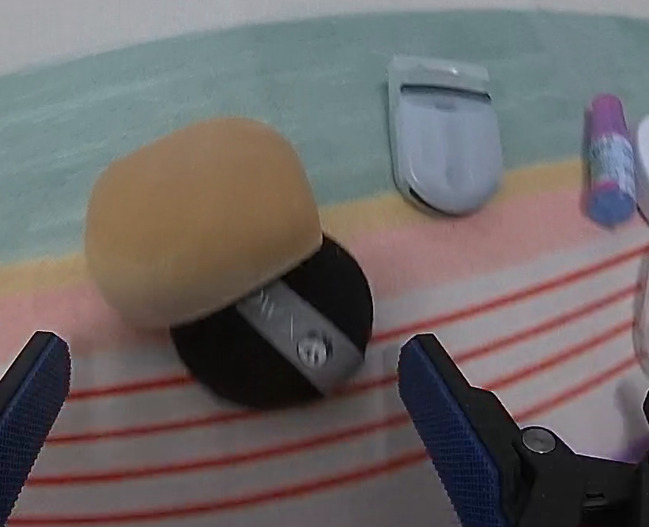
Give me the direct distance from the spot at pixel (x=186, y=49) to the spot at pixel (x=557, y=125). [cm] Reply in plain English. Answer: Approximately 15.4 centimeters.
Judge whether the spot at pixel (x=557, y=125) lies more than 10 centimeters away from the camera. Answer yes or no. Answer: yes
Is the spot at pixel (x=217, y=51) less than 8.7 centimeters out from the lens? Answer yes or no. Answer: no
distance from camera to the spot at pixel (x=299, y=19) (cm)? Reply in plain English. Answer: Maybe 18.1 centimeters.
How far from the camera would you say the spot at pixel (x=525, y=343) is (cm)? Reply in plain English. Answer: Around 14.6 centimeters.
The spot at pixel (x=220, y=222) vs the spot at pixel (x=590, y=164): is the first one nearer the camera? Answer yes or no. Answer: yes
